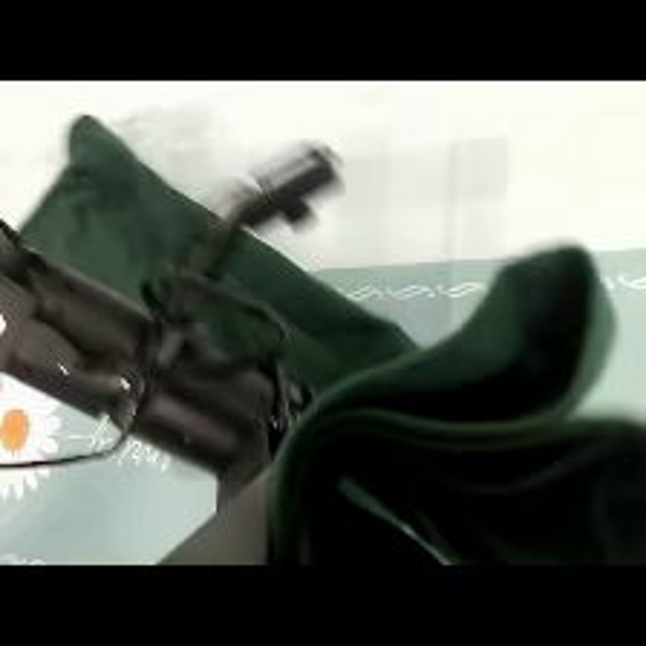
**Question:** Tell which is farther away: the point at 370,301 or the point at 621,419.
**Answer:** The point at 370,301.

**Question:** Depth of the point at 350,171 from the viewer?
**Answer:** 47.6 cm.

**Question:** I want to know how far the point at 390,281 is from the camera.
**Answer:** 45.1 cm.

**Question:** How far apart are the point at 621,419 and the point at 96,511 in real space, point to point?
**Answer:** 40.1 cm.

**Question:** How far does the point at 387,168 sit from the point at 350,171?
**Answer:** 2.9 cm.

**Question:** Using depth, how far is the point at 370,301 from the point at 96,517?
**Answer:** 29.3 cm.

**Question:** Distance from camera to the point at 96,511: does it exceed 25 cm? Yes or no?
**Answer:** Yes.

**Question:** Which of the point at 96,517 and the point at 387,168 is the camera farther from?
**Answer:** The point at 96,517.

